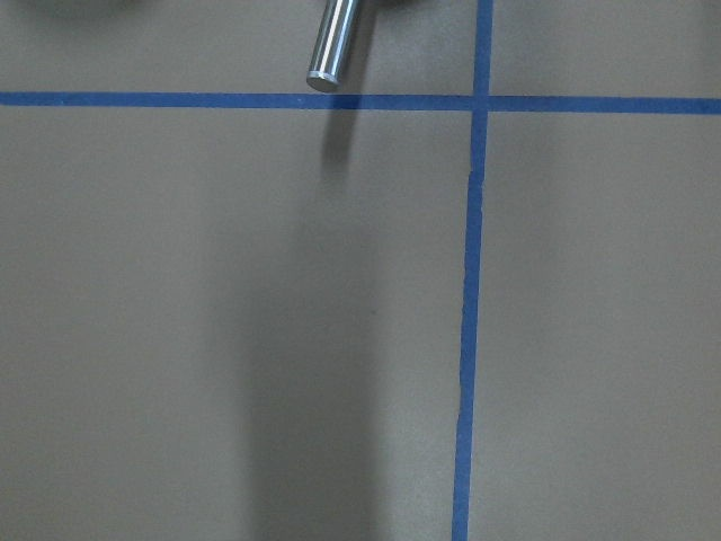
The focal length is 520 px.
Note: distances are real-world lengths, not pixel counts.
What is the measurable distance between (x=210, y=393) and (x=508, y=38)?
0.305 m

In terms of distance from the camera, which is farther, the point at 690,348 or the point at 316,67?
the point at 690,348

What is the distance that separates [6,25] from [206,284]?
23.8 centimetres

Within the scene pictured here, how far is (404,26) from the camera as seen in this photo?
339 millimetres

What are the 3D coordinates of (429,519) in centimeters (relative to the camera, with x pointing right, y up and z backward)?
(4.4, -16.3, -33.9)

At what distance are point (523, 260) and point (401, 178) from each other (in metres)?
0.094

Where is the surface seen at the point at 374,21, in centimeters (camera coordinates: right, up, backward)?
(0.8, 16.2, -34.1)

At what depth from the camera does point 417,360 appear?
1.113ft

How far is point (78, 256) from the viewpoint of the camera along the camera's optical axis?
365 mm

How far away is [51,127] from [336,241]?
0.219 m

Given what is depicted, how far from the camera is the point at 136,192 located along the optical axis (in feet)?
1.180

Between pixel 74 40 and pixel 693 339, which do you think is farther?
pixel 74 40

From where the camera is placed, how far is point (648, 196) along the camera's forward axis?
1.062 feet

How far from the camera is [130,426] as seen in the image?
0.360m

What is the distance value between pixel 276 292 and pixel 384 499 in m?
0.154

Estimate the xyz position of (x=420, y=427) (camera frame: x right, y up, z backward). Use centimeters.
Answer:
(3.8, -10.3, -33.9)

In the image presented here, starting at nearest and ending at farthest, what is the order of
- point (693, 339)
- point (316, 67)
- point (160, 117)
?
point (316, 67), point (693, 339), point (160, 117)

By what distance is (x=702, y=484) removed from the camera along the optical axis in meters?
0.321

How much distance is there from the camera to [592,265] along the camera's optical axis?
32.7cm

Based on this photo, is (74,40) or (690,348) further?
(74,40)

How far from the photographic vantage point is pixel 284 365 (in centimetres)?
34.9

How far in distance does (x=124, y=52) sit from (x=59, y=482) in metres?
0.305

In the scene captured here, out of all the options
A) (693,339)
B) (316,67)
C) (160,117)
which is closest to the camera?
(316,67)
